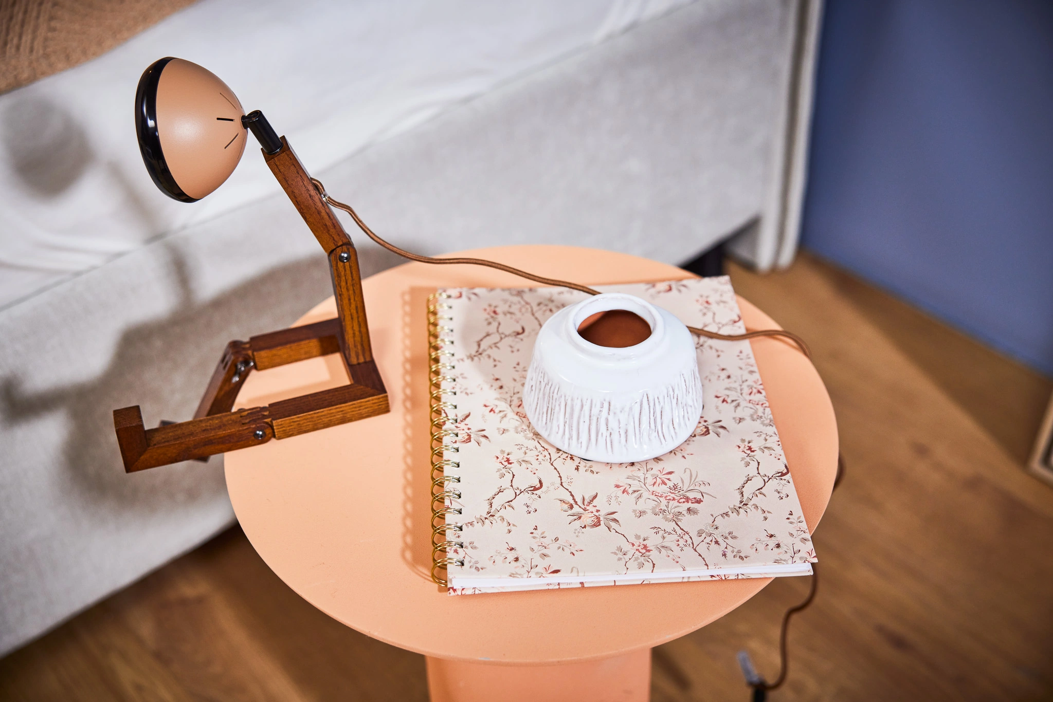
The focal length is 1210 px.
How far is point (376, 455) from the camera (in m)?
0.909
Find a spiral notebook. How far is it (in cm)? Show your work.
Pixel: (589, 501)
Edges: (432, 422), (798, 511)
Size in the image = sqrt((798 - 432)^2 + (511 - 422)^2) = 377 px
Real size: about 26.3 cm
Depth = focal length * real size / size in the image = 1210 * 26.3 / 377 = 84.4 cm
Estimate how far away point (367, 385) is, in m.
0.928
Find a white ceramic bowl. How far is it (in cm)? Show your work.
Pixel: (614, 385)
Edges: (528, 381), (700, 389)
Size in the image = sqrt((700 - 528)^2 + (389 - 381)^2) = 172 px
Real size: about 11.8 cm
Depth = focal length * real size / size in the image = 1210 * 11.8 / 172 = 83.0 cm
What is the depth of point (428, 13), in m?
1.195
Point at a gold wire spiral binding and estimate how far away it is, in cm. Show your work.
Pixel: (440, 436)
Edges: (438, 293), (445, 585)
Size in the image = sqrt((445 - 438)^2 + (585 - 293)^2) = 292 px
Real size: about 21.6 cm
Depth = focal length * real size / size in the image = 1210 * 21.6 / 292 = 89.5 cm
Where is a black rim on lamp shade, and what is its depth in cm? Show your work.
Pixel: (151, 133)
Edges: (143, 71), (169, 197)
Size in the image = sqrt((169 - 143)^2 + (197 - 71)^2) = 129 px
Real size: about 8.3 cm
Depth = focal length * real size / size in the image = 1210 * 8.3 / 129 = 77.9 cm
